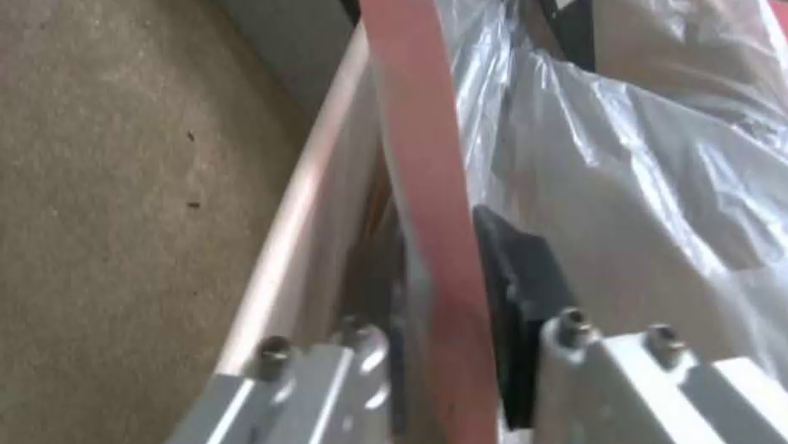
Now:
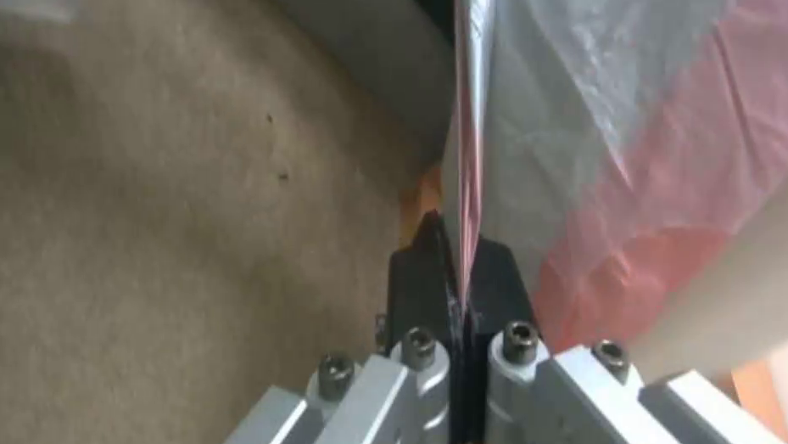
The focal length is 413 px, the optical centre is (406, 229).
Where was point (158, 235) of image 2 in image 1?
[10, 246]
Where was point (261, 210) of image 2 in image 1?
[159, 238]
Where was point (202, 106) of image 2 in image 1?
[108, 104]
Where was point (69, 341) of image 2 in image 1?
out of view
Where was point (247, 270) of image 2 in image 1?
[126, 304]
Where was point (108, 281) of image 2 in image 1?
out of view
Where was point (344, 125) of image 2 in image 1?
[280, 161]
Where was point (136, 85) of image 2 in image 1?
[21, 60]
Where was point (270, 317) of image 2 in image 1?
[144, 363]
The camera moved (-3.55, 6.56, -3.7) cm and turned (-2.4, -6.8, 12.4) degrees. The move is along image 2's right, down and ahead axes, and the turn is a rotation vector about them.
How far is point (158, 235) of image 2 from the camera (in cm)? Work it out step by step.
Match in image 1: (10, 246)
Lens distortion: small
Corrected for the turn = (10, 246) rotated by (2.4, 6.8, -12.4) degrees = (105, 299)
Parallax in y = 299 − 235 = 64 px
Pixels from centre = 299 − 229 = 70 px
Depth = (focal length × move down − pixels from centre × move ahead) ÷ parallax = (413 × 6.56 − 70 × (-3.7)) ÷ 64 = (2709.28 − (-259)) ÷ 64 = 2968.28 ÷ 64 = 46.4 cm
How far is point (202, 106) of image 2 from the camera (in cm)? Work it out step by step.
Match in image 1: (108, 104)
Lens distortion: small, but non-square pixels can throw off triangulation
Depth by eye ≈ 55.8 cm
